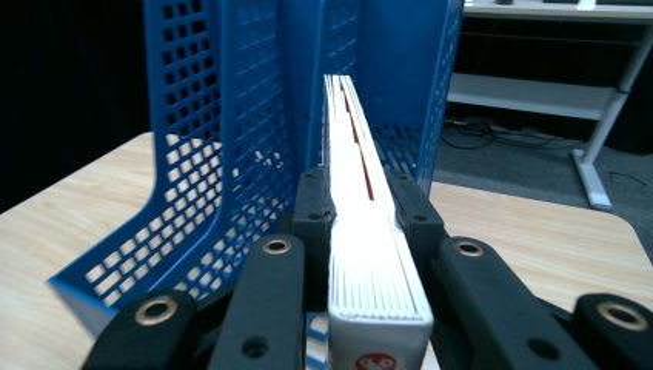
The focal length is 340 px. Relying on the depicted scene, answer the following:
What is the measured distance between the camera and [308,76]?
0.352 meters

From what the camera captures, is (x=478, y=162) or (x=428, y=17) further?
(x=478, y=162)

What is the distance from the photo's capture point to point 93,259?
0.943 feet

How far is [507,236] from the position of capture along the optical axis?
1.305 ft

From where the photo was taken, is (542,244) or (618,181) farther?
(618,181)

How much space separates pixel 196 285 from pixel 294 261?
0.264m

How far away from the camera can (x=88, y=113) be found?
117.2cm

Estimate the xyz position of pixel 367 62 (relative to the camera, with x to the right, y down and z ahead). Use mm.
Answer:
(40, -117, 320)

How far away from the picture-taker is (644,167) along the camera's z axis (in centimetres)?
153.8

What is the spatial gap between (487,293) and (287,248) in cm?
4.0

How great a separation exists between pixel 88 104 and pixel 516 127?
80.84 inches

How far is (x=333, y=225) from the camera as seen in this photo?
0.082 m

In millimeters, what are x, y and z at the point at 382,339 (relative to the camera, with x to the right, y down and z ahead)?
(10, 28, 60)

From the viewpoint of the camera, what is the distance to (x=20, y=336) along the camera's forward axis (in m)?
0.317

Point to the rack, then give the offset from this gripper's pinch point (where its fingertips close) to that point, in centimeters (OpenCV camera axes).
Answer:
(224, 139), offset (-9.6, -4.5, 17.4)

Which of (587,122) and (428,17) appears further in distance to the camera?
(587,122)

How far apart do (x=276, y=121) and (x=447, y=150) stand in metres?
1.543

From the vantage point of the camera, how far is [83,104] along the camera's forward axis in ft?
3.779
